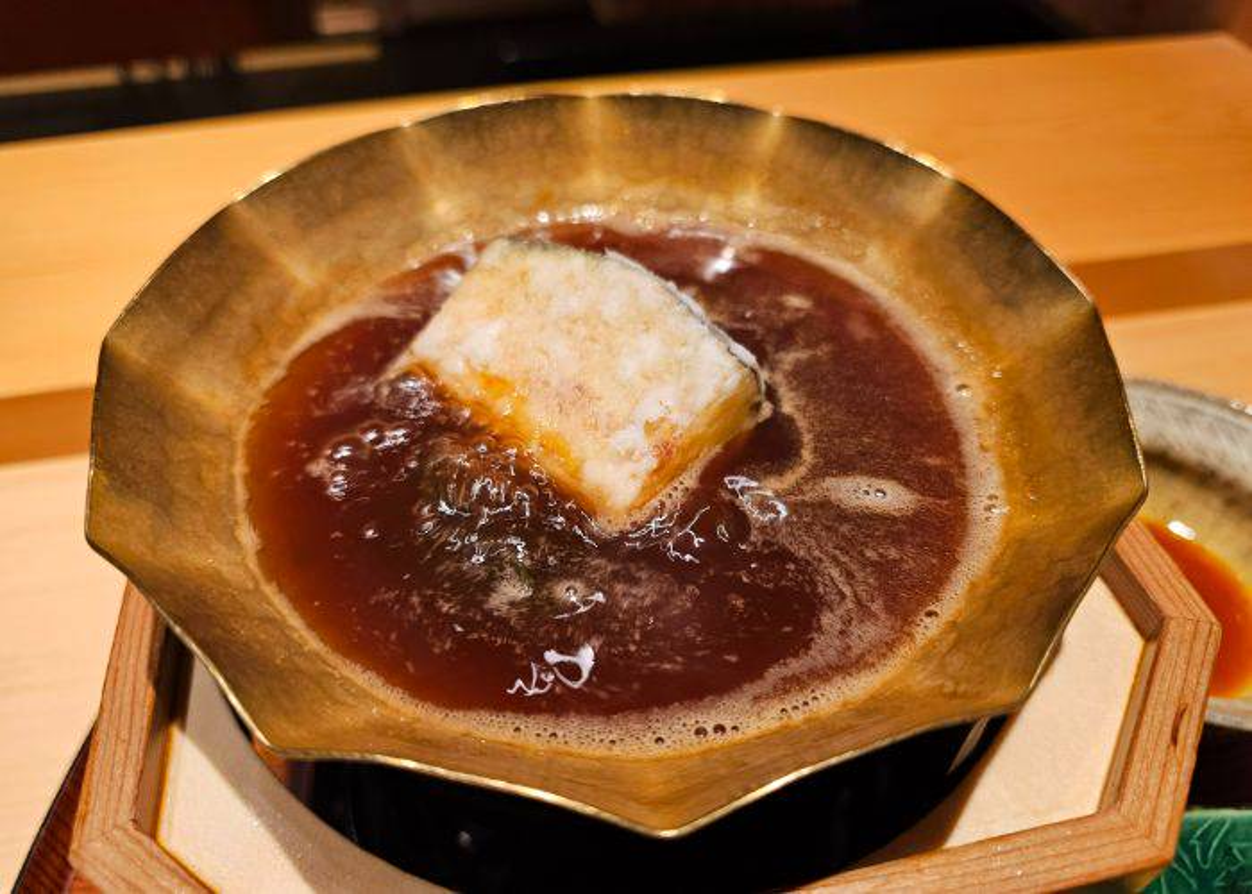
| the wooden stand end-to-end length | 17.2 centimeters |
